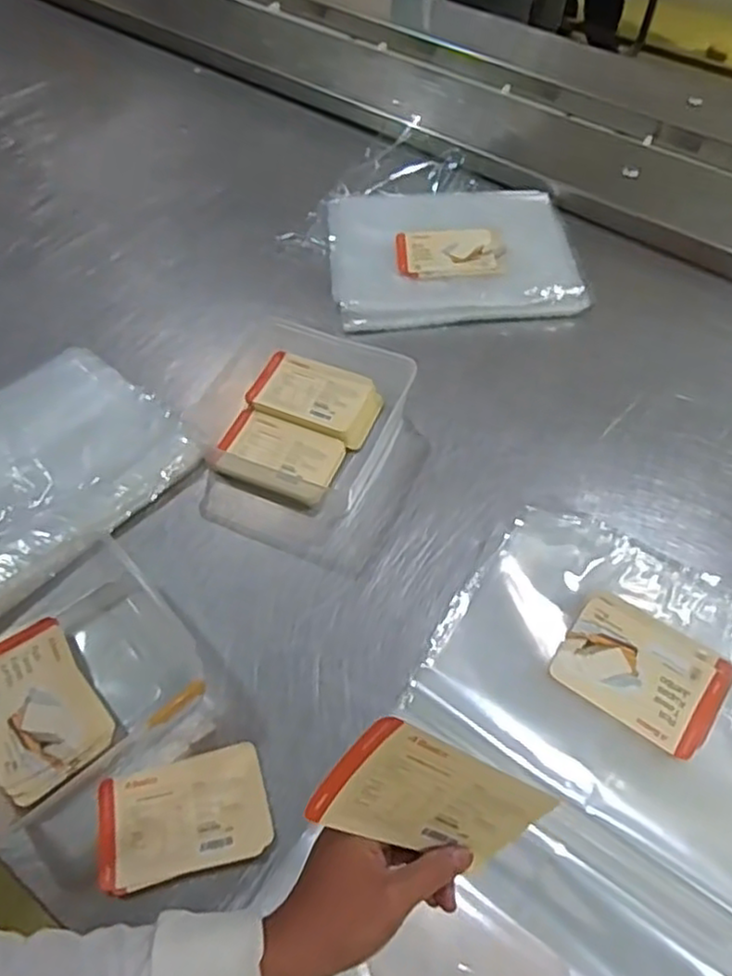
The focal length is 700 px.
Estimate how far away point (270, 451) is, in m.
0.76
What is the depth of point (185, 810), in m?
0.56
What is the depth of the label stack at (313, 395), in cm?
80.9
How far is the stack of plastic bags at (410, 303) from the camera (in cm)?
96.8
